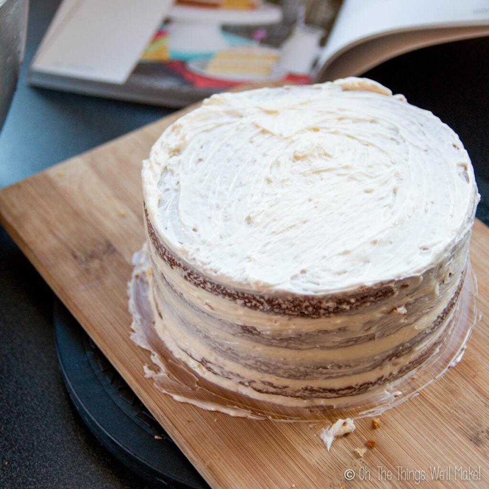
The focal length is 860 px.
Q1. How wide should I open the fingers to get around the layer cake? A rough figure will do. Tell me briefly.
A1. Roughly 20 cm.

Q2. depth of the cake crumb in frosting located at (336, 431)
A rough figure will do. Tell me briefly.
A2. Roughly 50 cm.

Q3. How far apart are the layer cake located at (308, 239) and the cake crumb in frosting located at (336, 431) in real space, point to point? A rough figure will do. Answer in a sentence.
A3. My estimate is 12 cm.

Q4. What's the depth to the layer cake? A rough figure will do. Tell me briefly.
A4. 48 cm.

